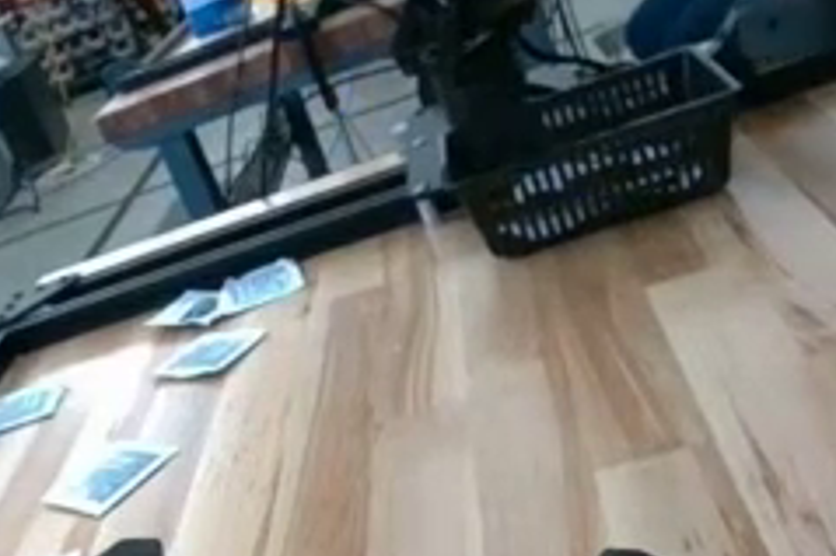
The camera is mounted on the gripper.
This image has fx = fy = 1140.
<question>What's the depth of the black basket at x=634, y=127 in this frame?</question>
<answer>Roughly 62.1 cm.</answer>
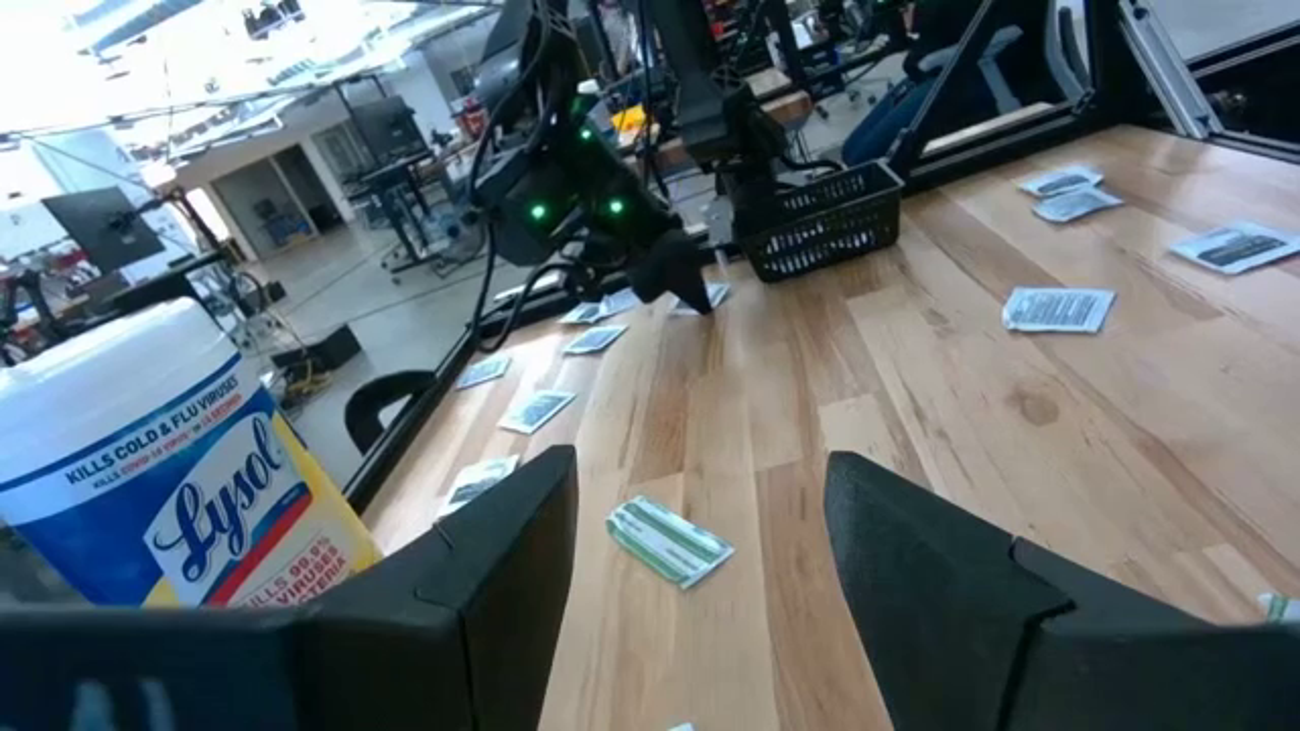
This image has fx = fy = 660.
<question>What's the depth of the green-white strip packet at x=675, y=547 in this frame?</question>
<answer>Roughly 36.0 cm.</answer>
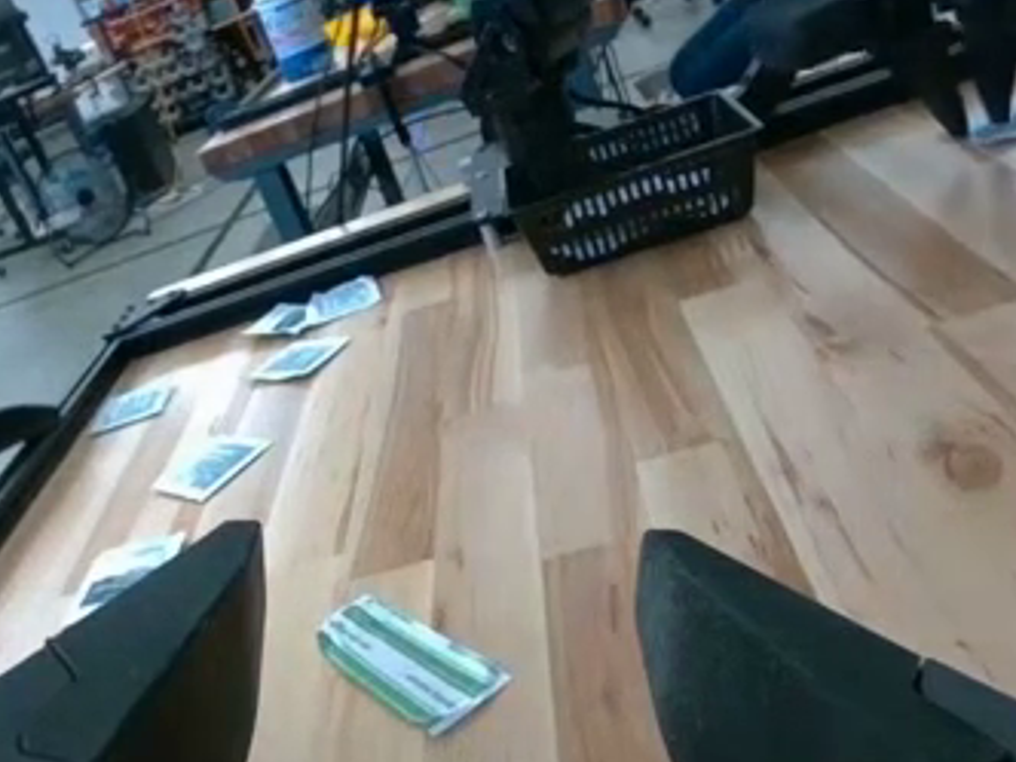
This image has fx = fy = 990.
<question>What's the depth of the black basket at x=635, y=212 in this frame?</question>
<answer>Roughly 64.3 cm.</answer>
